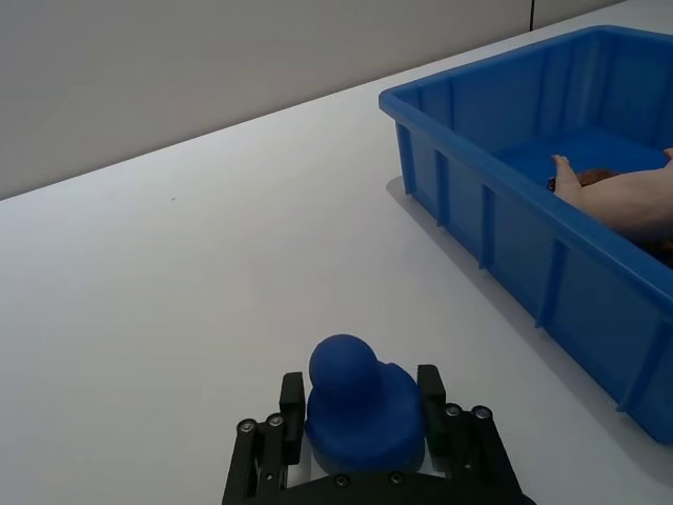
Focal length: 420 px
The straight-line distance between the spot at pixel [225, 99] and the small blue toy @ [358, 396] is 412 millimeters.
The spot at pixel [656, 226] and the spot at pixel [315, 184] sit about 218 millimeters from each other.
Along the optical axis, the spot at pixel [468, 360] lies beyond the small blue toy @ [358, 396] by 31 millimeters.
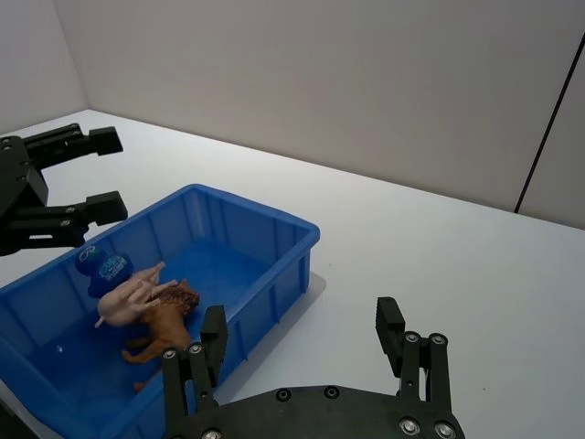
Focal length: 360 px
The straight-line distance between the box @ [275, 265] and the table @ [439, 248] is 228 millimeters.
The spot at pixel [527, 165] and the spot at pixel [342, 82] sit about 275 millimeters from each other.
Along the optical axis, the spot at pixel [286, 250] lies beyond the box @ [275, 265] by 74 millimeters.
